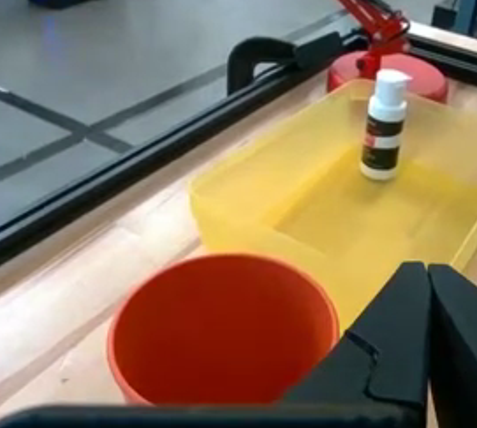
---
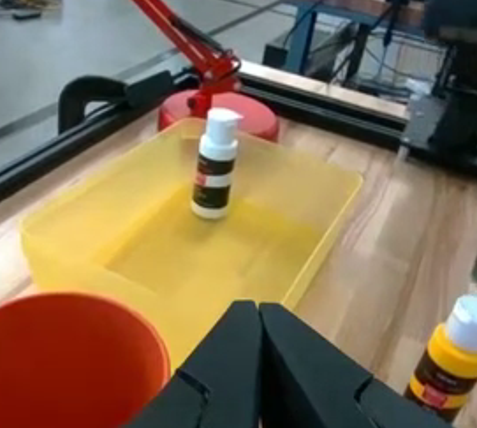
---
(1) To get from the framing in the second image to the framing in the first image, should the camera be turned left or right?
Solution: left
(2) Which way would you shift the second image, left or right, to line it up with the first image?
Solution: right
